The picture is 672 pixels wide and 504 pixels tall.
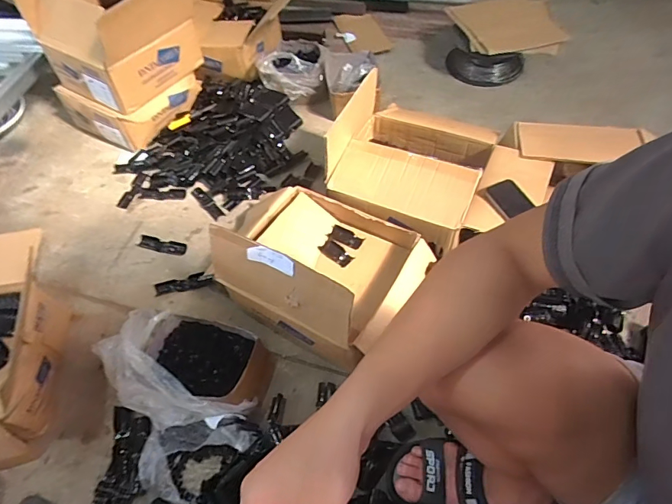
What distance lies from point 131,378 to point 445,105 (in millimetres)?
1100

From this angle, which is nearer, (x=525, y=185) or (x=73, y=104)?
(x=525, y=185)

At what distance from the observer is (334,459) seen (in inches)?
12.26

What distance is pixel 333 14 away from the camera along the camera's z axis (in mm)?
1598

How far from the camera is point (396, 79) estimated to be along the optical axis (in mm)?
1351

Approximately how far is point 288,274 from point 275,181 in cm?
48.3

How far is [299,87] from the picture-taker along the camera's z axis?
1267 mm

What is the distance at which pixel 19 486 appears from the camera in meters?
0.77

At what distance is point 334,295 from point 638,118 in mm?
1303

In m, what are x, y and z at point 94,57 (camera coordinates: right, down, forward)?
(-0.597, -0.480, 1.068)

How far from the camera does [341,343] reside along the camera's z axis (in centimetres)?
73.4

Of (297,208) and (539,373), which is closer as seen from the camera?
(539,373)

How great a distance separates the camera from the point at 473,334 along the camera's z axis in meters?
0.39

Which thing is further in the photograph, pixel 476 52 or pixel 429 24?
pixel 429 24

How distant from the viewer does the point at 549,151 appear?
1.07m

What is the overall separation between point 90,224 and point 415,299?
3.339 ft

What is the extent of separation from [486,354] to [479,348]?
0.035 feet

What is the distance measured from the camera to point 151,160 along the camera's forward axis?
121.1 centimetres

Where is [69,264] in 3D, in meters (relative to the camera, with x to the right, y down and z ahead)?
(-0.644, 0.030, 1.043)

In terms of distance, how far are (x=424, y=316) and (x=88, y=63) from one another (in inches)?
44.32

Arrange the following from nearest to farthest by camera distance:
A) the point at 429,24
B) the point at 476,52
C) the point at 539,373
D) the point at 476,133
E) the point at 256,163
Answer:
the point at 539,373 < the point at 476,133 < the point at 256,163 < the point at 476,52 < the point at 429,24

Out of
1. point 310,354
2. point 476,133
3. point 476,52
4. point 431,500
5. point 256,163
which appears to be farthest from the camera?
point 476,52

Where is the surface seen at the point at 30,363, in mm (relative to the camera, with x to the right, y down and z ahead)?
(-554, 203, 786)
